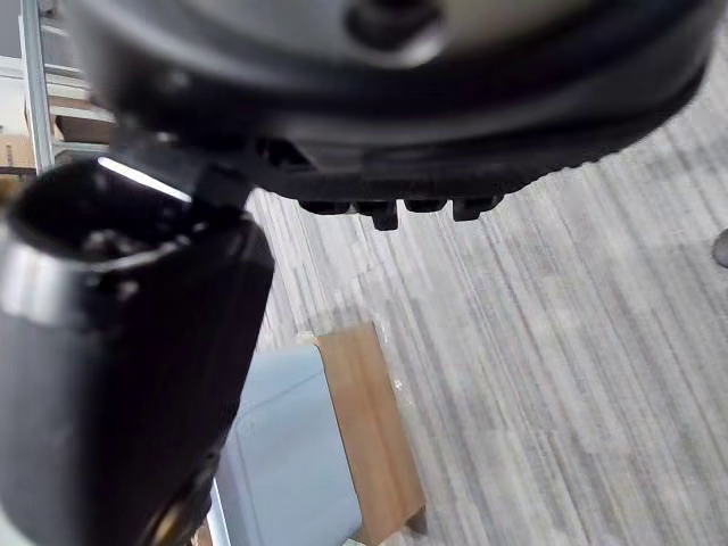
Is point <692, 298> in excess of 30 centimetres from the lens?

yes

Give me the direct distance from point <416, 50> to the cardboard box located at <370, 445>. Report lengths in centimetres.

109.4 centimetres

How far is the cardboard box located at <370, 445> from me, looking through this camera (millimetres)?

1015 millimetres

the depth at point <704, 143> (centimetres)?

49.1 centimetres

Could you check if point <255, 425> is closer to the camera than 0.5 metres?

no

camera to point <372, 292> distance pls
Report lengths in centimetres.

112.2 centimetres

